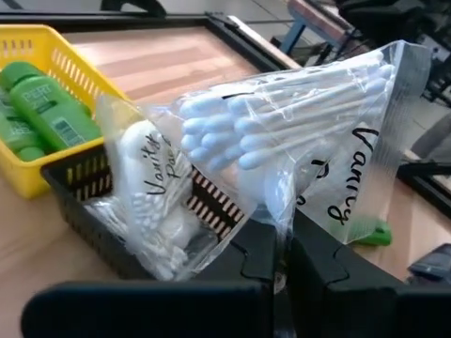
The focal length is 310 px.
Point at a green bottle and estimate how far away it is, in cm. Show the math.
Location: (44, 103)
Opposite edges: (29, 123), (64, 90)
Apparent size = √((64 - 29)² + (123 - 90)²) = 48 px
Real size ≈ 3.9 cm
Distance = focal length × real size / apparent size = 310 × 3.9 / 48 = 25.2 cm
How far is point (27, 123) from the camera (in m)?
0.244
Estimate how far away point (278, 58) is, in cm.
69.0
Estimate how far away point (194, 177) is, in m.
0.272
